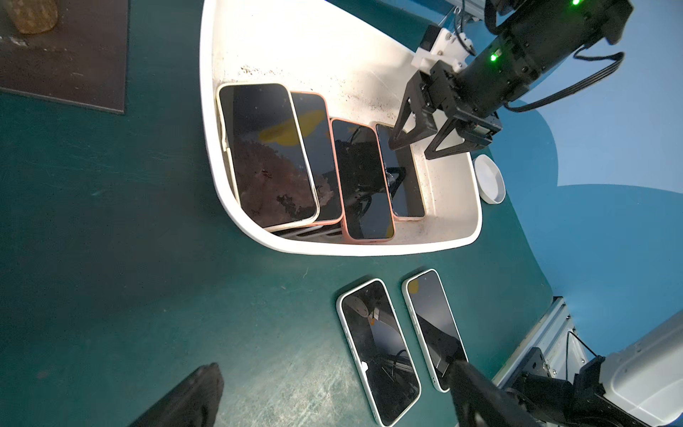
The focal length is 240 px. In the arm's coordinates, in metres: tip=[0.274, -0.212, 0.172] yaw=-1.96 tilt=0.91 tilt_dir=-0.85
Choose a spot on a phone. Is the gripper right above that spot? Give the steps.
Phone: pixel (373, 332)
Going straight down, the gripper lands at: (253, 337)
Error right in the picture ~ 0.137 m
Error up in the picture ~ -0.001 m
Picture right, in the arm's axes = (cos(yaw), sin(yaw)) = (cos(-1.96), sin(-1.96)) = (-0.379, -0.925)
Picture up, in the arm's axes = (-sin(yaw), cos(yaw)) = (0.925, -0.379)
Move = error right * picture right + error up * picture up = 0.137 * (-0.379, -0.925) + (-0.001) * (0.925, -0.379) = (-0.053, -0.126) m
Target = tip + move = (0.274, -0.212) + (-0.053, -0.126) = (0.221, -0.338) m
Distance to move = sqrt((-0.053)**2 + (-0.126)**2) = 0.137 m
Lined up (within 0.02 m)? 0.137 >= 0.02, so no
